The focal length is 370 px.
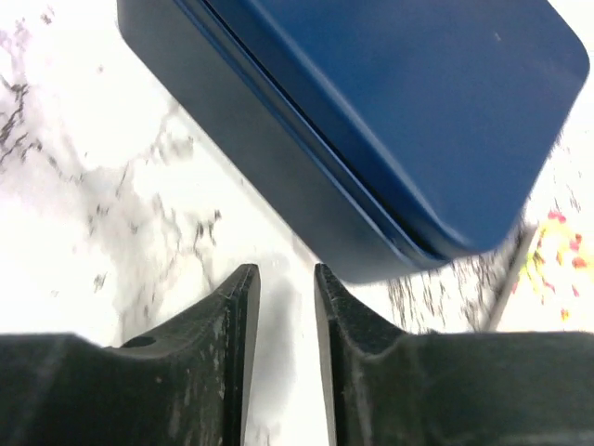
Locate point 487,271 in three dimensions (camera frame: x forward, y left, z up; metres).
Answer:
(0.220, -0.114, -0.028)

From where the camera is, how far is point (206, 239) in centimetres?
15.9

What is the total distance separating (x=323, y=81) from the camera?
11.6 cm

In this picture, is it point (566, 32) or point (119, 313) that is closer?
point (119, 313)

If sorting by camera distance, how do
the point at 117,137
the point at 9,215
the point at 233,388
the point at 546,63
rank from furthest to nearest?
the point at 546,63
the point at 117,137
the point at 9,215
the point at 233,388

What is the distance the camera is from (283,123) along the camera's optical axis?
13.0 centimetres

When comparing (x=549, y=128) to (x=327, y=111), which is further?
(x=549, y=128)

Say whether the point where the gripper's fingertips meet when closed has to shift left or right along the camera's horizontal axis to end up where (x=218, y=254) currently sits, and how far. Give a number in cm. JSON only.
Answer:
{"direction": "left", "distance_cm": 3.0}

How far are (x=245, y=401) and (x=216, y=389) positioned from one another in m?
0.047

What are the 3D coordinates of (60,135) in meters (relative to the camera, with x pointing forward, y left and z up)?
(0.146, 0.097, 0.037)

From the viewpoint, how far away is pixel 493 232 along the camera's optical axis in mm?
129

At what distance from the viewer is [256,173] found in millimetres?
163

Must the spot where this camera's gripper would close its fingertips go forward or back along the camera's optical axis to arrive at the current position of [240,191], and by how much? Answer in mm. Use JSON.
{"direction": "forward", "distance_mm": 22}

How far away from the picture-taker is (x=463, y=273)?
21.2 cm

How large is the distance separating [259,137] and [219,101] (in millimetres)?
22

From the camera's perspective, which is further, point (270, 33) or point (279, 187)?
point (279, 187)

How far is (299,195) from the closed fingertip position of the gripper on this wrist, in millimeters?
33

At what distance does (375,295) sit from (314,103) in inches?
4.17

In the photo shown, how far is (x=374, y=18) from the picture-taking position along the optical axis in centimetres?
13.6

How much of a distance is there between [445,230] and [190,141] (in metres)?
0.117

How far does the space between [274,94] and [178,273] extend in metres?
0.081

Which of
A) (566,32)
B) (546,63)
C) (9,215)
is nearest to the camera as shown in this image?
(9,215)

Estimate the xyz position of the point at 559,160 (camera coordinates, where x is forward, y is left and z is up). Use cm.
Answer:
(28.1, -20.3, 5.1)

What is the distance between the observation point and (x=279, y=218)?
175 mm

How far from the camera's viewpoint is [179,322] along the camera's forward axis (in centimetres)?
8.7

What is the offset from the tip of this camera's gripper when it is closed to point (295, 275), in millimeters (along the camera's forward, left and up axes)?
(22, -4, -4)
